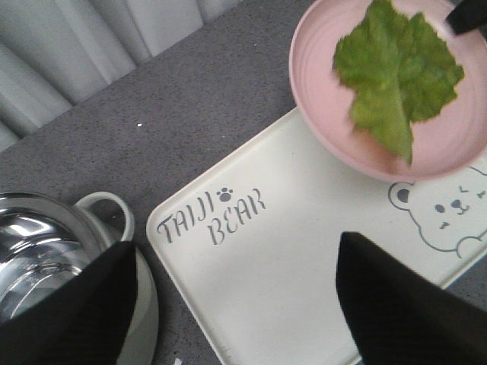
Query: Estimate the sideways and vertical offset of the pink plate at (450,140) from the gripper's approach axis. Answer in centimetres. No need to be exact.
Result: 21 centimetres to the right and 4 centimetres down.
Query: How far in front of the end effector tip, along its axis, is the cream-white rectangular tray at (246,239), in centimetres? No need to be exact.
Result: 28 centimetres.
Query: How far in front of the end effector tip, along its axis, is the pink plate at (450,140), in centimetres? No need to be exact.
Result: 24 centimetres.
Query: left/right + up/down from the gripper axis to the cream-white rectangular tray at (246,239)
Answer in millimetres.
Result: 18 millimetres to the right and 173 millimetres down.
